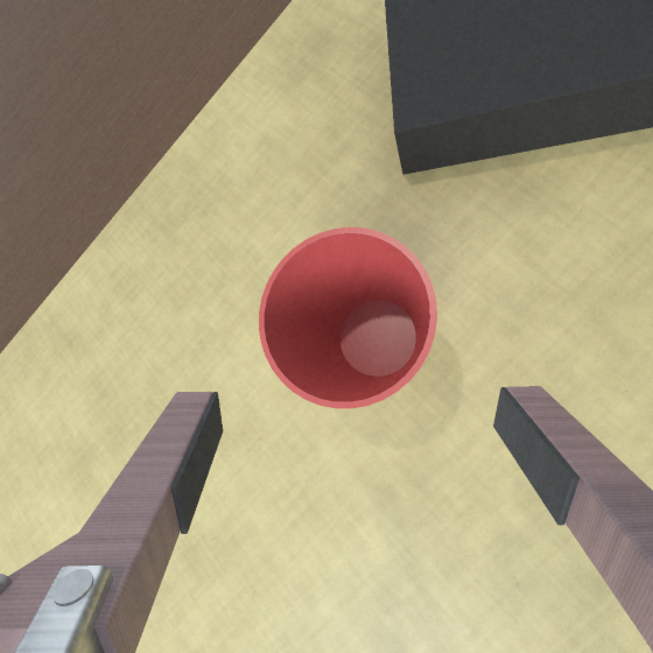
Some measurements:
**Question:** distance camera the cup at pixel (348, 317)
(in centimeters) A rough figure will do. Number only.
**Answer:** 28

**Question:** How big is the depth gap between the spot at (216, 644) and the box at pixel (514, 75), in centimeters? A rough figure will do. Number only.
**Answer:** 6

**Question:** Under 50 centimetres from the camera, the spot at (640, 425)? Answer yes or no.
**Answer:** Yes

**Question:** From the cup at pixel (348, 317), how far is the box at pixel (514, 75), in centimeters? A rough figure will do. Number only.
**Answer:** 18

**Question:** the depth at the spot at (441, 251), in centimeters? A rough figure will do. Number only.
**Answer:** 27

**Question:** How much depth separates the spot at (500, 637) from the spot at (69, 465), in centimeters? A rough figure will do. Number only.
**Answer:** 11

